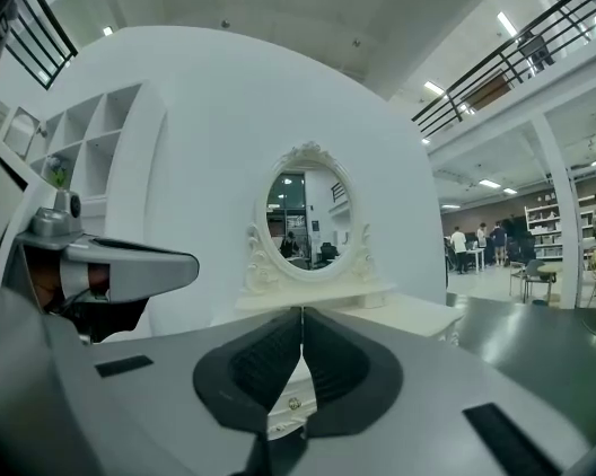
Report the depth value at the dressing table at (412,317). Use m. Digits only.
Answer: 0.581
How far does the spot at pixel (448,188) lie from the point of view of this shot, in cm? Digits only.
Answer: 333.5
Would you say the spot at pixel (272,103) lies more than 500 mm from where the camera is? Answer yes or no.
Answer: yes
